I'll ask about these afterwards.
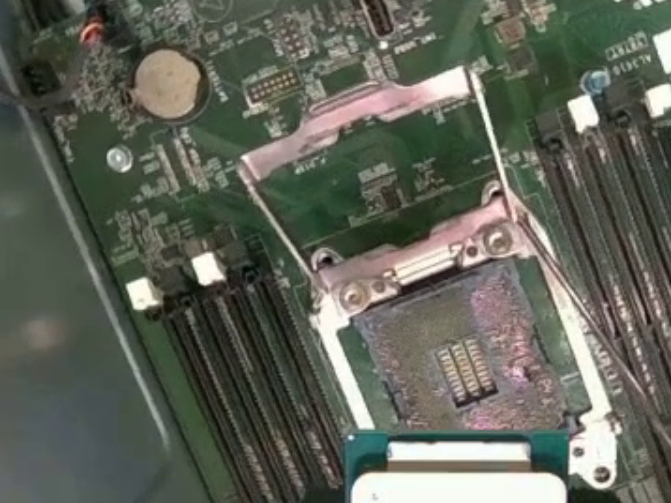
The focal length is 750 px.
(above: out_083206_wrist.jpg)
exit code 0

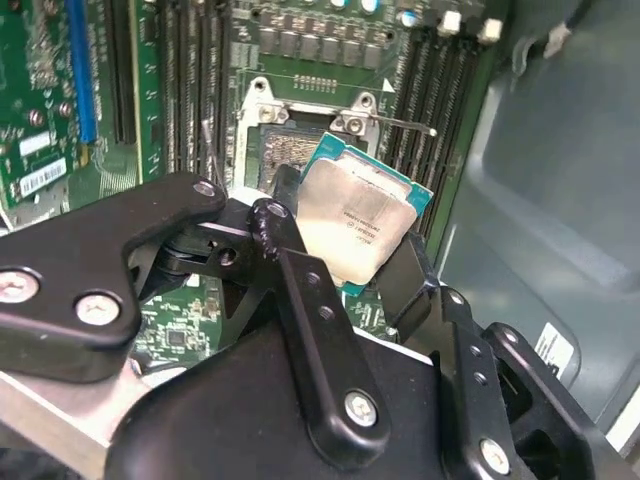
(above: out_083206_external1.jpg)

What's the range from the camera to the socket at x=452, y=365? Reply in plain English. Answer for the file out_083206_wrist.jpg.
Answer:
The socket at x=452, y=365 appears at a camera distance of 22.7 cm.
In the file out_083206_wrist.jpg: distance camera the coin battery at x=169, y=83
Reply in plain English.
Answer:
The coin battery at x=169, y=83 is at a depth of 22.5 cm.
